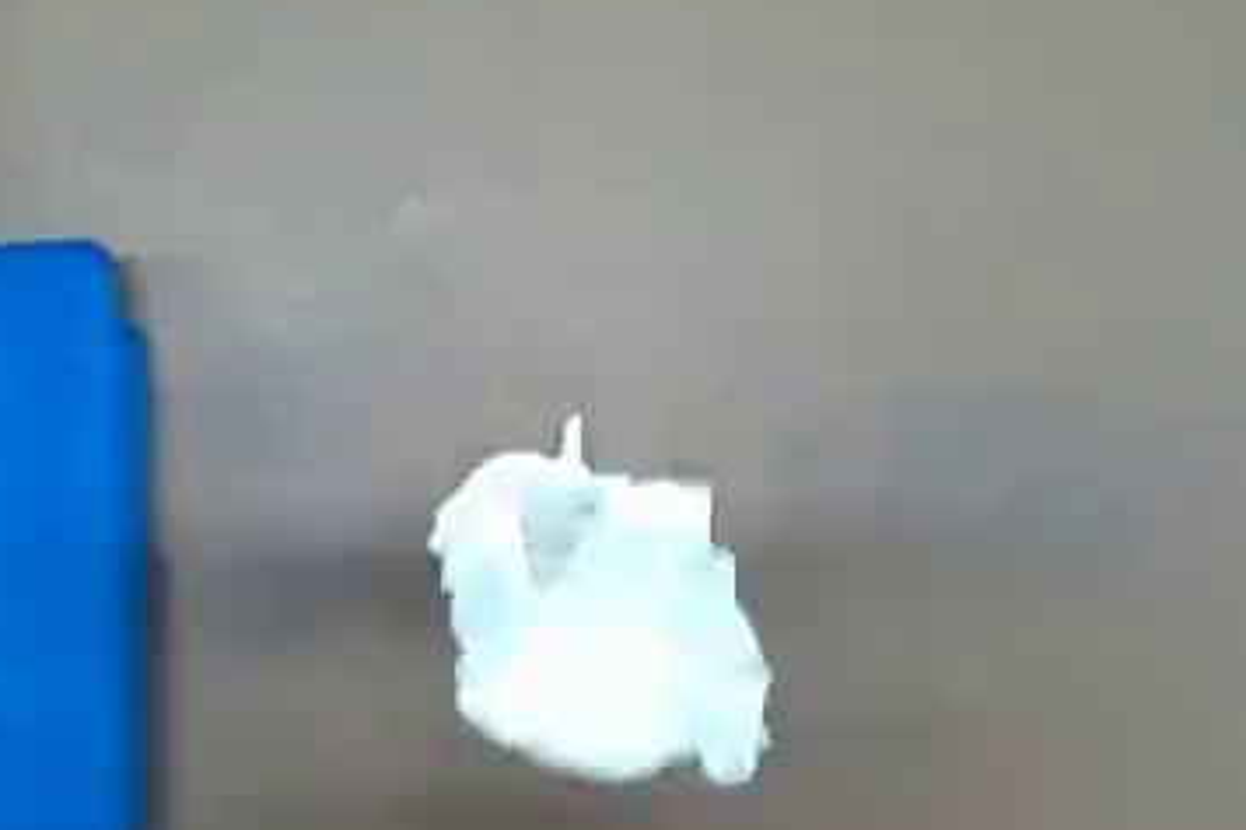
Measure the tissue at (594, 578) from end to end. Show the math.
Physical span ≈ 10.2 cm
Opposite edges: (569, 422), (627, 778)
Span in pixels = sqrt((627 - 569)^2 + (778 - 422)^2) = 361 px
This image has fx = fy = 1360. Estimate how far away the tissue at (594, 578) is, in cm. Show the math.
Distance from the camera = focal length * physical span / span in pixels = 1360 * 10.2 / 361 = 38.4 cm
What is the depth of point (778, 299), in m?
0.387
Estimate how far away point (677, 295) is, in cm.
38.5
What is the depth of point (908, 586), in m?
0.403
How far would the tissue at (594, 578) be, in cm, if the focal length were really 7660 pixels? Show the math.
Distance from the camera = focal length * physical span / span in pixels = 7660 * 10.2 / 361 = 216.4 cm
